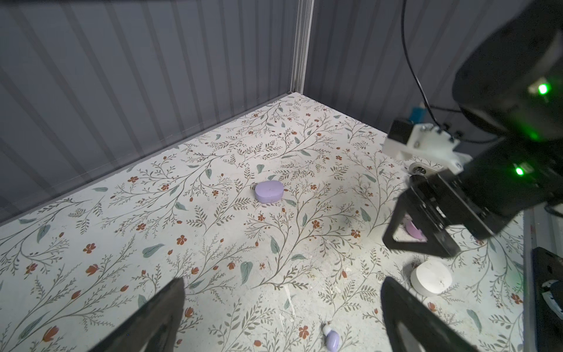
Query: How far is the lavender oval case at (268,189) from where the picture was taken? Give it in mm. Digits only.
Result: 401
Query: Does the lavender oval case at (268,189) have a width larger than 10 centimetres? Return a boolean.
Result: False
